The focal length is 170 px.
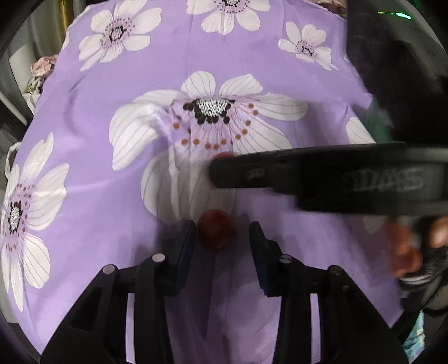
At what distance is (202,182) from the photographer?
14.8 centimetres

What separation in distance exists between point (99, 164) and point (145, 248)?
112 millimetres

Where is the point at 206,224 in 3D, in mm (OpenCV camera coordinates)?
(-12, 28, 114)

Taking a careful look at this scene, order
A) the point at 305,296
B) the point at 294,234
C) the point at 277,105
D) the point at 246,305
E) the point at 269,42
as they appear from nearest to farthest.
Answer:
the point at 305,296
the point at 246,305
the point at 294,234
the point at 277,105
the point at 269,42

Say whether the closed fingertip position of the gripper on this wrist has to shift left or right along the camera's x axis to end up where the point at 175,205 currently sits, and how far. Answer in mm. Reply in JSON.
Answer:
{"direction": "left", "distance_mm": 37}

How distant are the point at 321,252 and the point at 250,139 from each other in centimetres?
13.1

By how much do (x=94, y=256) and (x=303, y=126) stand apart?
0.251 meters

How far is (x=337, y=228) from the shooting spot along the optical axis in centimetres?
13.9

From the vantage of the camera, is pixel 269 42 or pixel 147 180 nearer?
pixel 147 180

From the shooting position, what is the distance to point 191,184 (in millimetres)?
145

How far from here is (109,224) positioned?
0.112 metres

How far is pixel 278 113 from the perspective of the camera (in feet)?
0.567

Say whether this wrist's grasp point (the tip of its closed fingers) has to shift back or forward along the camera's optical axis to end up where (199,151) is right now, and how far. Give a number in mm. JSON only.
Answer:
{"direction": "forward", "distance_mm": 28}

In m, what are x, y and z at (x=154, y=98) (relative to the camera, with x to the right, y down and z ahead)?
(-0.092, -0.112, 0.194)

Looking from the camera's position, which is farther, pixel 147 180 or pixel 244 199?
pixel 244 199

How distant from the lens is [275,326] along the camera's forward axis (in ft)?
0.307

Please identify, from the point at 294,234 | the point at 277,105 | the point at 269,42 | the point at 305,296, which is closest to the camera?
the point at 305,296

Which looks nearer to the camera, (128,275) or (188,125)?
(128,275)

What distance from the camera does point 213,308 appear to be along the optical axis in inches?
3.90

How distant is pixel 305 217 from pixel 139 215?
5.38 inches

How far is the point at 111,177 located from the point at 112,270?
10.1 centimetres

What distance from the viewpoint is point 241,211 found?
5.56 inches

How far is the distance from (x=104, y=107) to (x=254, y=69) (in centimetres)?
25.9

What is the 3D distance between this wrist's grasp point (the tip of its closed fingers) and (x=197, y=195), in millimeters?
35

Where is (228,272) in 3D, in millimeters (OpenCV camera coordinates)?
(3, 66, 115)

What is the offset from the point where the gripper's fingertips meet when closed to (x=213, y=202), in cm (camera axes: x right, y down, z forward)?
(-0.9, -1.9, 1.1)

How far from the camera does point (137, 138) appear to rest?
13.2 cm
